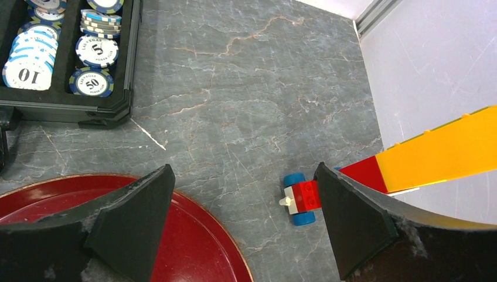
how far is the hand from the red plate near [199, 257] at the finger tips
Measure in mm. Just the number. 163
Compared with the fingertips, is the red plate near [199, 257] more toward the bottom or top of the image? bottom
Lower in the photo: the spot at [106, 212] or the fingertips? the spot at [106, 212]
